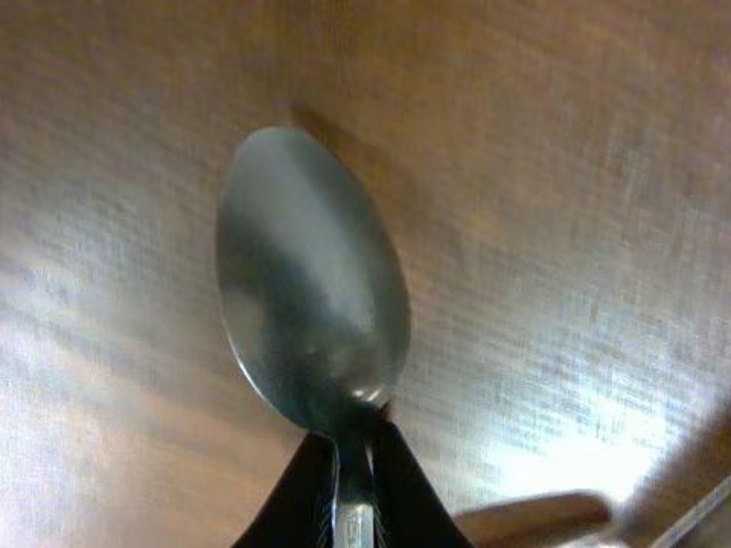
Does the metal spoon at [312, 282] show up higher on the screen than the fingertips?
Yes.
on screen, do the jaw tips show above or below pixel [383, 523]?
The jaw tips appear above pixel [383, 523] in the frame.
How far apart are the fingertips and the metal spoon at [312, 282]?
I'd put it at 1.4 inches.
